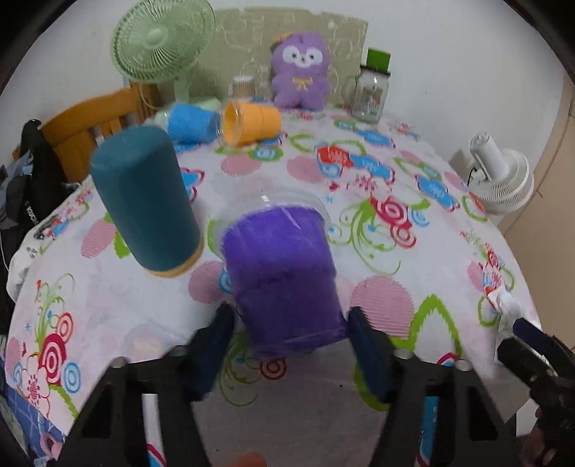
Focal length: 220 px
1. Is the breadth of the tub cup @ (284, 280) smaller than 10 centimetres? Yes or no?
yes
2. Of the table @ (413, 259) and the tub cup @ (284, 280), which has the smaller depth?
the tub cup
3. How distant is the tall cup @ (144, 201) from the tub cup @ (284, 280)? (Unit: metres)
about 0.090 metres
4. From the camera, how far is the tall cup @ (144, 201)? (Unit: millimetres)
about 103 millimetres
